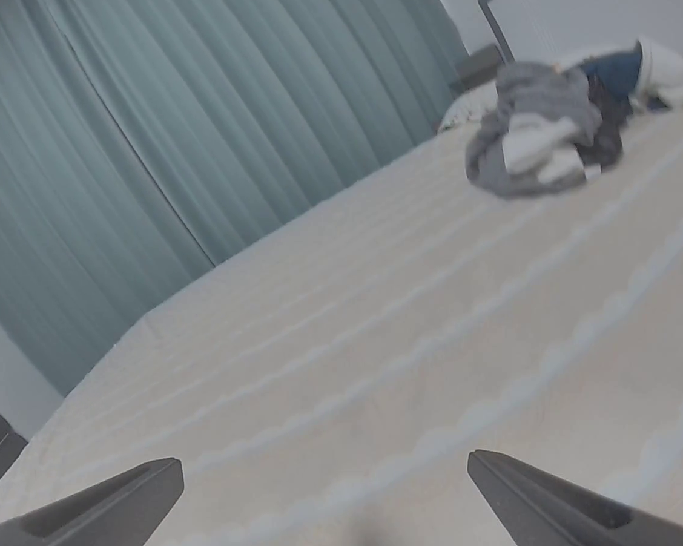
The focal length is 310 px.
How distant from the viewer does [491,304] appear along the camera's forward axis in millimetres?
228

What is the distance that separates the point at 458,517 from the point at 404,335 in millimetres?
149

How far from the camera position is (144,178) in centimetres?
137.6

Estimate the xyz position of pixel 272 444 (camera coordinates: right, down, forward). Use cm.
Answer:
(-5.0, 12.7, 20.9)

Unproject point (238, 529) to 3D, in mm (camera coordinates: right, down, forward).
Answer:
(-62, 159, 151)

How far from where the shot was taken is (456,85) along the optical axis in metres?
1.468

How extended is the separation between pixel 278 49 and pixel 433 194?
1263 millimetres

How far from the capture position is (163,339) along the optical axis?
26.35 inches

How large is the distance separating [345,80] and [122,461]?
63.46 inches

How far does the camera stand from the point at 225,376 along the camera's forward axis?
338mm

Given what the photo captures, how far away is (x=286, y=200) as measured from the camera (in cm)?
152.3

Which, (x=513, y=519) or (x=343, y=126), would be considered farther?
(x=343, y=126)

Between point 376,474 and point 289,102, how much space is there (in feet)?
5.105

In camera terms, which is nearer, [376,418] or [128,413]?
[376,418]

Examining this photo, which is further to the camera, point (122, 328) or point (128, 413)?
point (122, 328)

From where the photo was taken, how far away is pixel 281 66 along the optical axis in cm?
132.3

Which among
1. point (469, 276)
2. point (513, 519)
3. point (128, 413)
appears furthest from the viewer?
point (128, 413)

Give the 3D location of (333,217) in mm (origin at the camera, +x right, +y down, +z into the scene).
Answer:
(-19, -146, 828)

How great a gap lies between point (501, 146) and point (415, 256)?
0.617 ft

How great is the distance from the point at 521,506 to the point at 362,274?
34.3cm

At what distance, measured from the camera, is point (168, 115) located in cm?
130.9

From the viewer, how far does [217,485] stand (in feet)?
0.629

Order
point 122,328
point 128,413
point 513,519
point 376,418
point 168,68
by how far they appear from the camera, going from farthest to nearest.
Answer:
point 122,328
point 168,68
point 128,413
point 376,418
point 513,519
